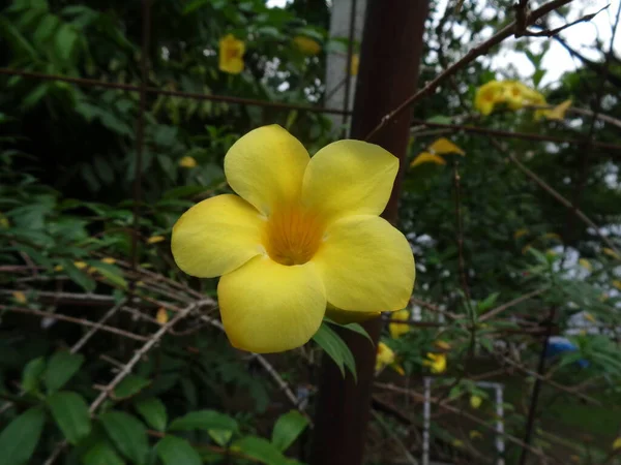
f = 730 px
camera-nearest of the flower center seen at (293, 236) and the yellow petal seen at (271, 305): the yellow petal
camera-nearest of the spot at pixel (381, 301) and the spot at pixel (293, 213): the spot at pixel (381, 301)
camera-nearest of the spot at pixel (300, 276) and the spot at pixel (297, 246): the spot at pixel (300, 276)
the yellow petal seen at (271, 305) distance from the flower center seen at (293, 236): 5.6 cm
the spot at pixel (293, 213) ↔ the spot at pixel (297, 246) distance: 2.0 cm
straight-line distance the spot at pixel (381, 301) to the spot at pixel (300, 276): 2.7 cm
